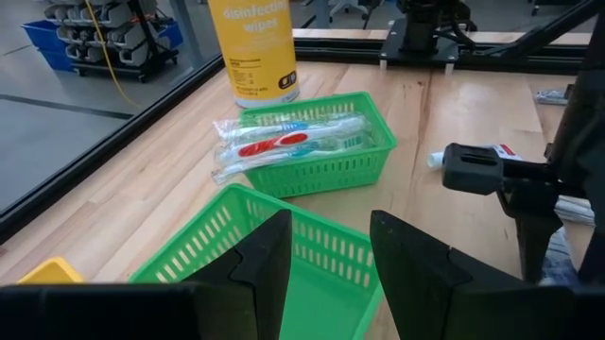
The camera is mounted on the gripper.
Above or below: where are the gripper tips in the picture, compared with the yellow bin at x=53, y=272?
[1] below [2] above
2
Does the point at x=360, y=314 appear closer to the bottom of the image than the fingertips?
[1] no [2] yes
2
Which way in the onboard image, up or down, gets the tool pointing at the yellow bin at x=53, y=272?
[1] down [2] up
1
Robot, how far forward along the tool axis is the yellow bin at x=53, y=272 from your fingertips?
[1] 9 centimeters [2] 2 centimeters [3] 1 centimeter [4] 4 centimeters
1
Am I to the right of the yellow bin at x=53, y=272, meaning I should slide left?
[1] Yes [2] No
1
